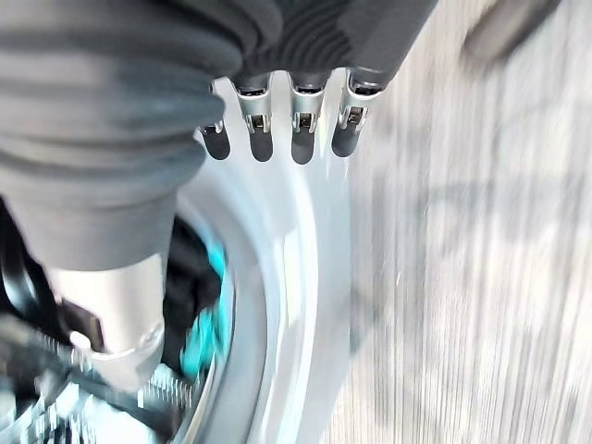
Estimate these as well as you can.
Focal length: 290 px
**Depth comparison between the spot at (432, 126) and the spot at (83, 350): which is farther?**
the spot at (432, 126)

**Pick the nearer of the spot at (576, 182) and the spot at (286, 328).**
the spot at (286, 328)

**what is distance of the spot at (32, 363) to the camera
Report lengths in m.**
0.166 metres

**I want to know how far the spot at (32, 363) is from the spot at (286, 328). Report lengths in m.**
0.203 metres

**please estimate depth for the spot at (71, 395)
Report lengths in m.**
0.186 metres

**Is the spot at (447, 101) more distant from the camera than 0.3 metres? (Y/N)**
Y

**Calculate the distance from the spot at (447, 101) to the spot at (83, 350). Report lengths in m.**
0.484 metres

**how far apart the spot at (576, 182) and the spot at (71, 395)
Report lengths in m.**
0.559 metres

